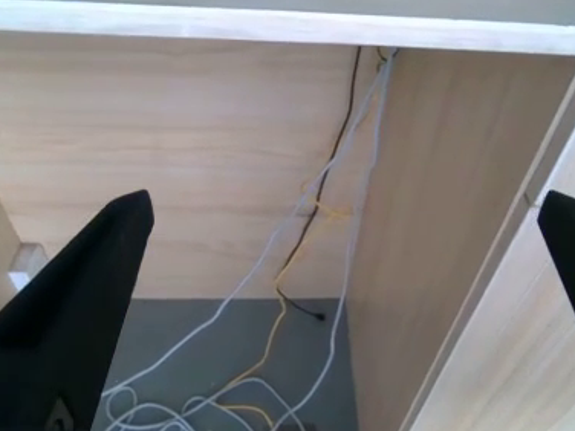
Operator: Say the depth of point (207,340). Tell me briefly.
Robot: Roughly 47.0in.
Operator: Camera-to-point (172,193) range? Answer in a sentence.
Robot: The camera is 40.8in from point (172,193).
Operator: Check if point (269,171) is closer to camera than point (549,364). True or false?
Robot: False.
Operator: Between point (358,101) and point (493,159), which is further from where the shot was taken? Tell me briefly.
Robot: Farther: point (358,101)
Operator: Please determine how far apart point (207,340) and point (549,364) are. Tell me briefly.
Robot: roughly 31.2in
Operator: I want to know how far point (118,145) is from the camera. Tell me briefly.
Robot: Approximately 37.7in.
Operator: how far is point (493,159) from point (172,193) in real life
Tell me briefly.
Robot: Straight line: 27.8in.
